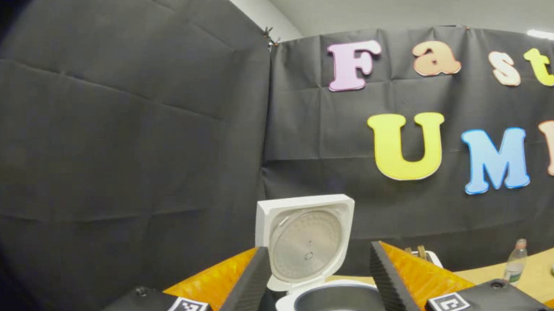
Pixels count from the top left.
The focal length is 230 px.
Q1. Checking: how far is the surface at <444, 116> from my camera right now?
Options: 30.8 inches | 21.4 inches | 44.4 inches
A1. 30.8 inches

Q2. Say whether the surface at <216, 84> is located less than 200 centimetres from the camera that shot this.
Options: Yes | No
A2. Yes

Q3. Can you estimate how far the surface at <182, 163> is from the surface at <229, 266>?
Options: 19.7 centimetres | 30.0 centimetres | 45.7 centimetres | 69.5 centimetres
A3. 69.5 centimetres

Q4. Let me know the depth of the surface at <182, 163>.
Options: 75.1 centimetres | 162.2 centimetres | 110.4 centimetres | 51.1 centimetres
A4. 75.1 centimetres

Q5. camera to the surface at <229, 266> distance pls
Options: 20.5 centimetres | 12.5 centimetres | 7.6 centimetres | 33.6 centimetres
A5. 12.5 centimetres

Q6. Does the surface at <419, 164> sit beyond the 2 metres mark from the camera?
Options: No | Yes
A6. No

